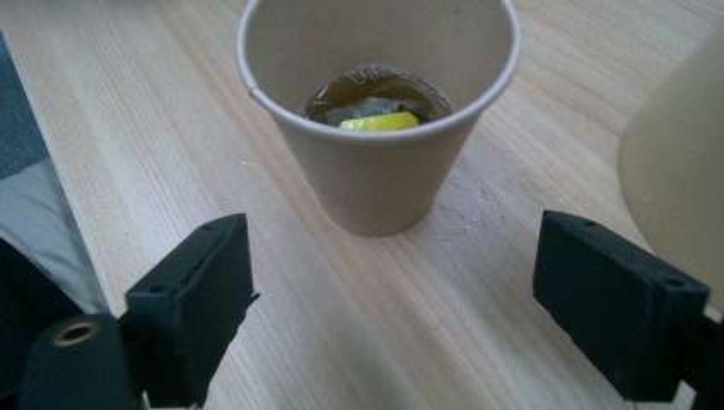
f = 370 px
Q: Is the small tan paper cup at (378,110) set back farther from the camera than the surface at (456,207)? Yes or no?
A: no
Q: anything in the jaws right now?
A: No, the jaws are open with nothing between them but bare table.
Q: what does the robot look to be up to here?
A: Probably lining up to grasp a cup
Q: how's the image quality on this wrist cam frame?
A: It's a bit soft and grainy with dull indoor light, but the main objects are clear enough to make out.
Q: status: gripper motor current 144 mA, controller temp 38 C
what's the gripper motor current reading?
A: 144 mA
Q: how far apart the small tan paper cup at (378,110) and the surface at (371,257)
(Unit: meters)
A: 0.060
